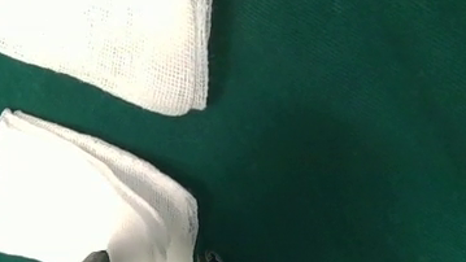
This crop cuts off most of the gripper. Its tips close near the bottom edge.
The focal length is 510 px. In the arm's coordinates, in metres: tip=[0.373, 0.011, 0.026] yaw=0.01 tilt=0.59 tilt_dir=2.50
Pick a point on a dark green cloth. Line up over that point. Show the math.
Dark green cloth: at (383, 161)
Going straight down, the gripper lands at: (160, 251)
Error right in the picture ≈ 0.055 m
Error up in the picture ≈ 0.041 m
Picture right, in the arm's axes = (cos(yaw), sin(yaw)) = (cos(0.01), sin(0.01)) = (1.000, 0.010)
Picture up, in the arm's axes = (-sin(yaw), cos(yaw)) = (-0.010, 1.000)
Move = error right * picture right + error up * picture up = 0.055 * (1.000, 0.010) + 0.041 * (-0.010, 1.000) = (0.055, 0.042) m
New position = tip + move = (0.373, 0.011) + (0.055, 0.042) = (0.428, 0.053) m
Length of the move = sqrt(0.055^2 + 0.042^2) = 0.069 m
Lined up to begin with (within 0.02 m)? 0.069 >= 0.02, so no
